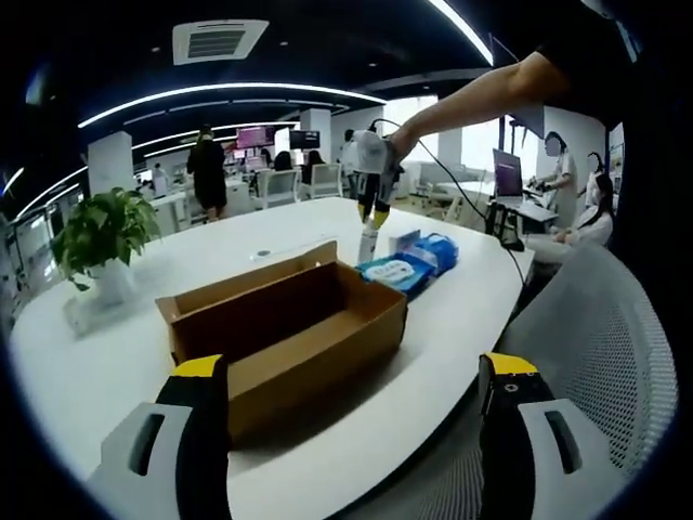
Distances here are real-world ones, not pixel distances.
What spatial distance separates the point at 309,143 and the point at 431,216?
101.53 inches

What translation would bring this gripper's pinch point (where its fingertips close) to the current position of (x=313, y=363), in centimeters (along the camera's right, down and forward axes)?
(-3.7, 5.1, 7.6)

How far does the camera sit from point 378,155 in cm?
35.7

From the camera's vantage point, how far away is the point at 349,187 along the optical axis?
3.98 metres

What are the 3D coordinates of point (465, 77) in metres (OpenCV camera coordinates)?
(2.109, -3.445, 2.975)

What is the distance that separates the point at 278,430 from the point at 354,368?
12.2 centimetres

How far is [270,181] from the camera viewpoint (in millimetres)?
2369

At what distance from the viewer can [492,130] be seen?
3740mm

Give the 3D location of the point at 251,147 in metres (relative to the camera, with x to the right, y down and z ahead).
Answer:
(-1.618, -1.716, 3.031)

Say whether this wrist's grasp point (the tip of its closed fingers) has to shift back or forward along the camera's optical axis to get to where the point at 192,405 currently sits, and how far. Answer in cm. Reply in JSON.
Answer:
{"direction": "back", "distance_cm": 7.1}

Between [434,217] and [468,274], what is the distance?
3.51 meters

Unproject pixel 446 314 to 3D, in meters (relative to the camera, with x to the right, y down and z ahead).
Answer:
(0.168, 0.105, 0.387)

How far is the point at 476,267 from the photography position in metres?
0.55

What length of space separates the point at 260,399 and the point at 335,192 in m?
3.45

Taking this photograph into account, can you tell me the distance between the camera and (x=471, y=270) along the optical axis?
0.53 m

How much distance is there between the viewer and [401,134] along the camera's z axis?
14.72 inches

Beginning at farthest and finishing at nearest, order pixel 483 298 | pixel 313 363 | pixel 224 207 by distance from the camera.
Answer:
1. pixel 224 207
2. pixel 483 298
3. pixel 313 363

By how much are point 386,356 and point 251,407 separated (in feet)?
0.64

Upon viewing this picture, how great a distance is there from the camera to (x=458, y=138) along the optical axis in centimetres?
434.4

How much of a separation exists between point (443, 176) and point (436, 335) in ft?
15.93

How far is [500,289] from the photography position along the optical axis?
44.6 centimetres

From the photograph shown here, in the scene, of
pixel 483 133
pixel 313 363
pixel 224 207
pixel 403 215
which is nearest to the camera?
pixel 313 363

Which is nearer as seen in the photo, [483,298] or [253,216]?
[483,298]

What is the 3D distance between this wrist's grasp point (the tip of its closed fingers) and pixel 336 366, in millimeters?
124

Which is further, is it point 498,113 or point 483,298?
point 483,298

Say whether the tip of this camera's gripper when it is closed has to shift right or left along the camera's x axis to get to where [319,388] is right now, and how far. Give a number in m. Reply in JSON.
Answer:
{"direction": "left", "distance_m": 0.036}

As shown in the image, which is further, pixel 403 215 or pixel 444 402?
pixel 403 215
